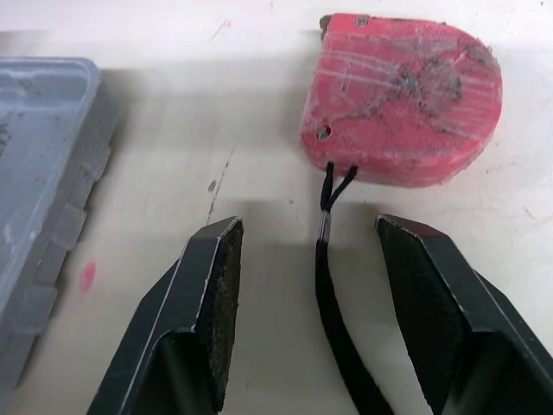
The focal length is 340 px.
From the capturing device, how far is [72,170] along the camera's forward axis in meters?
0.115

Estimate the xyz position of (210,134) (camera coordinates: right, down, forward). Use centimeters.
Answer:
(-2.6, -2.8, 13.3)

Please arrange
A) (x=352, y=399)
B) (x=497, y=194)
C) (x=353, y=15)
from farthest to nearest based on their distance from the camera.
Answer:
1. (x=353, y=15)
2. (x=497, y=194)
3. (x=352, y=399)

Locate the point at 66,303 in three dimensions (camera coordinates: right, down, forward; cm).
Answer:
(-7.0, 3.2, 11.3)

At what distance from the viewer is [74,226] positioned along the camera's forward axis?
0.384ft

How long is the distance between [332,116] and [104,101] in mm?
87

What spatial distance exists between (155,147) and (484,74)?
11.9 centimetres

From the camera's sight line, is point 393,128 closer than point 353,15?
Yes

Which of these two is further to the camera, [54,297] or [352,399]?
[54,297]

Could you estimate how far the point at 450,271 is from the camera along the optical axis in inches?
2.64

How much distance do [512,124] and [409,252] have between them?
0.225 feet

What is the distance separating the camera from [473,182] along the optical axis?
0.360 feet

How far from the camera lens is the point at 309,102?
0.116 metres

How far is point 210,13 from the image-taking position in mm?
164

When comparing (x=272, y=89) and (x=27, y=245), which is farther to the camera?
(x=272, y=89)

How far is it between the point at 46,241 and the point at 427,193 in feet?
0.401

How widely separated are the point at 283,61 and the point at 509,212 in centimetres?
10.1

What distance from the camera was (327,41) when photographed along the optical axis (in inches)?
4.91

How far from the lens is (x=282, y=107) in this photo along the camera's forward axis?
13.2 centimetres

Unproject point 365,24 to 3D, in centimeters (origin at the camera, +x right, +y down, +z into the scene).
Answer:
(3.2, -6.7, 12.4)

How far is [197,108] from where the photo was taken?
13.9cm

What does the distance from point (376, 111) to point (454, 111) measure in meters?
0.023

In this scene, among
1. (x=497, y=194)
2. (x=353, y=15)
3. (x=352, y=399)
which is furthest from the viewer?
(x=353, y=15)
